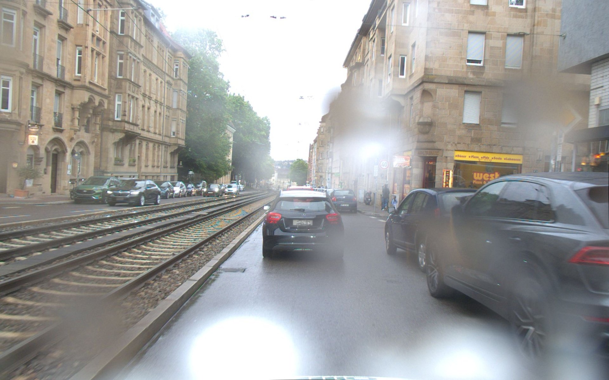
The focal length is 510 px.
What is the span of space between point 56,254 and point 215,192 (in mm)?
47606

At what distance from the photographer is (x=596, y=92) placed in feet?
41.0

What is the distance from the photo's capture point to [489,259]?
216 inches

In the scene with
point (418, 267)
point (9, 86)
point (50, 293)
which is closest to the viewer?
point (50, 293)

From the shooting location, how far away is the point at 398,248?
1182 centimetres

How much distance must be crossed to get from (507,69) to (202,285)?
2599 centimetres

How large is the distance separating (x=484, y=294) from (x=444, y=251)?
4.62 ft

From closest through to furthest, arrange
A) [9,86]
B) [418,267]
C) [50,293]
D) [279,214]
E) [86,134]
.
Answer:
[50,293]
[418,267]
[279,214]
[9,86]
[86,134]

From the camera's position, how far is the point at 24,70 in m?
28.7

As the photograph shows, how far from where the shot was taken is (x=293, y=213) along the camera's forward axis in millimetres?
10455

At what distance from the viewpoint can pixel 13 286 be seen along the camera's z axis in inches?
270

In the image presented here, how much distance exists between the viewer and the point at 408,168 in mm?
33631

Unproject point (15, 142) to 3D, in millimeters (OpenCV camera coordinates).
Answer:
(-16803, -2396, 29250)

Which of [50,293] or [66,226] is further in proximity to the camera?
[66,226]

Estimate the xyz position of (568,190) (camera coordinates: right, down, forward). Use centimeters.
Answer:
(224, 3, 443)

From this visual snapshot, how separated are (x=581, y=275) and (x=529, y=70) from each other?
91.7 feet

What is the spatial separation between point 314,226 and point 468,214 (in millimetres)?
4412

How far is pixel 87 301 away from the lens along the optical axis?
6.72 m

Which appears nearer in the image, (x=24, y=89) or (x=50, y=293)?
(x=50, y=293)

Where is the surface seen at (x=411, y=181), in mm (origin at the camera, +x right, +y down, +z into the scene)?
(6076, -284, 30486)

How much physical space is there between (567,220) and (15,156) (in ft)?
104

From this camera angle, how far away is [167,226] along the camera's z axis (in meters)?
17.5

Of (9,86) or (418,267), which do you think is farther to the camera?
(9,86)
